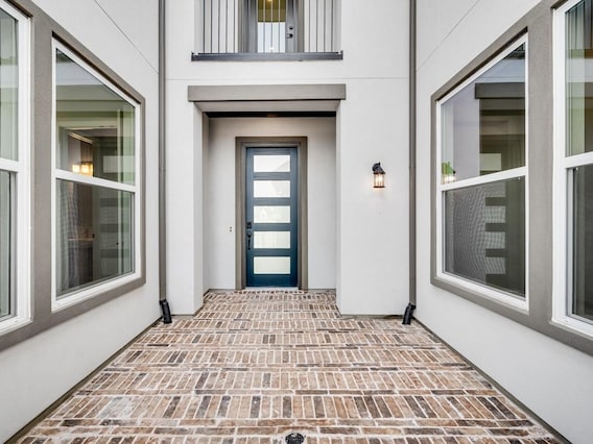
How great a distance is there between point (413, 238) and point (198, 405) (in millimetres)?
2978

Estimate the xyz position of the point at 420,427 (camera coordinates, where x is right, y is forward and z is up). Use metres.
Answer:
(0.76, 2.07, -1.28)

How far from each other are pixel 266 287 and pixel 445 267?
10.1 feet

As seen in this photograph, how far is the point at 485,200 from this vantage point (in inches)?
110

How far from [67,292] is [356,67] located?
3.89 m

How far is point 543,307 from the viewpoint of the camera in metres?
2.09

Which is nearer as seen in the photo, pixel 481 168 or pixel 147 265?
pixel 481 168

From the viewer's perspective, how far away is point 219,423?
206 centimetres

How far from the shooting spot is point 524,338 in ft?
7.49

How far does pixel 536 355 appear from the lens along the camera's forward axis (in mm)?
2181

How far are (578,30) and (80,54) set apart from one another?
3331mm

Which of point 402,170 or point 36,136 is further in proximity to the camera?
point 402,170

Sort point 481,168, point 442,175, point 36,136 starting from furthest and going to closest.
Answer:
point 442,175
point 481,168
point 36,136

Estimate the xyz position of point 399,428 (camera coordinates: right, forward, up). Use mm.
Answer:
(631, 2061, -1278)

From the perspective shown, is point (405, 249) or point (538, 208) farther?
point (405, 249)

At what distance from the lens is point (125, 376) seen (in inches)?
103

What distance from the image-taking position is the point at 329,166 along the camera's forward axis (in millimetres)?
5518

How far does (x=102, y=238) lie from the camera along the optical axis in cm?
291

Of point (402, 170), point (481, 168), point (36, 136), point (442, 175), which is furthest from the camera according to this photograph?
point (402, 170)

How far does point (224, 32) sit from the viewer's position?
518cm

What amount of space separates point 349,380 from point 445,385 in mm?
728

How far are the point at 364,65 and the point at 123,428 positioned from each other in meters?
4.33

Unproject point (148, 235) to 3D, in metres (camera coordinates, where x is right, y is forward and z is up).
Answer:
(-1.70, 3.73, -0.15)
